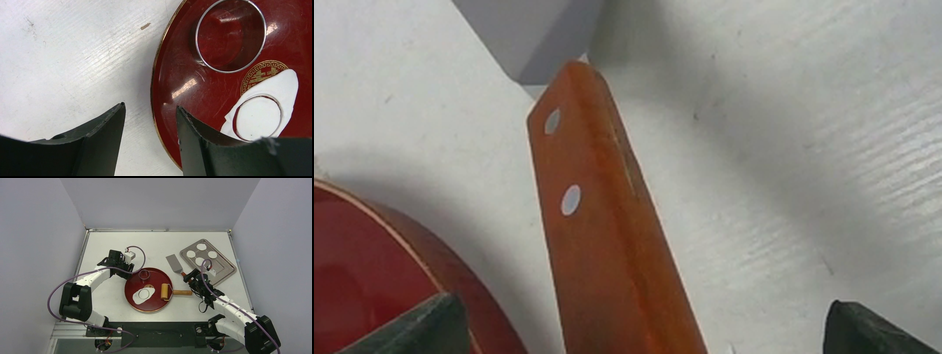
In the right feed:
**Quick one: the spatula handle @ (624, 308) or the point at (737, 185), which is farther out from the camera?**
I'd go with the point at (737, 185).

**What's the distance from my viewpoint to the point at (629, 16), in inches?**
Depth: 9.4 in.

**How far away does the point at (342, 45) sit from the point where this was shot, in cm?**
33.3 cm from the camera.

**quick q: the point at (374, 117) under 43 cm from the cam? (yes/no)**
yes

